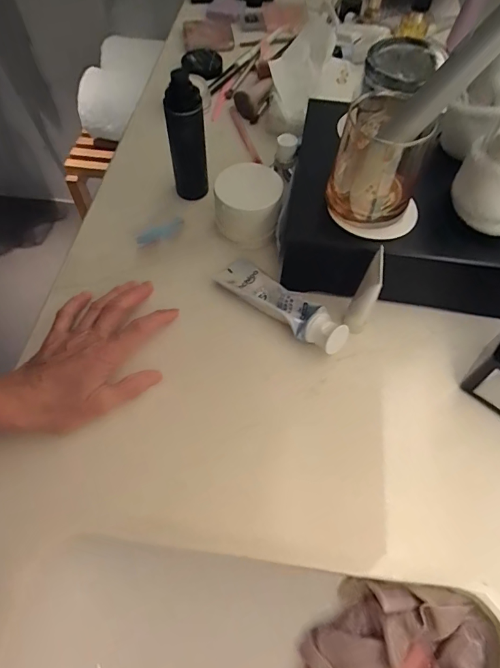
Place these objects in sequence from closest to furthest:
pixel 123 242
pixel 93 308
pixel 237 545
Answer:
pixel 237 545
pixel 93 308
pixel 123 242

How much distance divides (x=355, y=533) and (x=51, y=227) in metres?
1.538

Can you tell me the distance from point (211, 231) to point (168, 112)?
126 mm

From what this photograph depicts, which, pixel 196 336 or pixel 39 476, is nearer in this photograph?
pixel 39 476

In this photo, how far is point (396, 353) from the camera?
1.331 ft

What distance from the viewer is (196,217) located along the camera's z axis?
0.487 metres

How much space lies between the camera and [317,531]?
343 millimetres

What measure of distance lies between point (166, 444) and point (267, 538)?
0.114 meters

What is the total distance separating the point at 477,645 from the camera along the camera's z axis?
318mm

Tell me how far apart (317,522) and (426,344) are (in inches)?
7.66

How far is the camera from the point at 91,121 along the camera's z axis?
99.8cm

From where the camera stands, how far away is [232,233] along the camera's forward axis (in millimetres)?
448

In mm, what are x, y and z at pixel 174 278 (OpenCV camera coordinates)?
(-78, -58, 443)

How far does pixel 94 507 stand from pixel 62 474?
1.49 inches

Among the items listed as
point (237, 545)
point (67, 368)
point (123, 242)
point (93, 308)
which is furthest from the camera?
point (123, 242)

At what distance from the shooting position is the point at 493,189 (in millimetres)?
356

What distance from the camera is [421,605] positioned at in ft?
1.051

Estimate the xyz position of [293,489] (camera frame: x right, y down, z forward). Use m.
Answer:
(0.037, 0.131, 0.361)

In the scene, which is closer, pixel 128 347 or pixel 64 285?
pixel 128 347

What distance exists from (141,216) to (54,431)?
26.6 cm

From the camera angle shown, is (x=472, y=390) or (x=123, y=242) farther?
(x=123, y=242)

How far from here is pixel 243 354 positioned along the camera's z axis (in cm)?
40.6

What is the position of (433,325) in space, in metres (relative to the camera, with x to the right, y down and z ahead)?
(0.184, -0.009, 0.427)
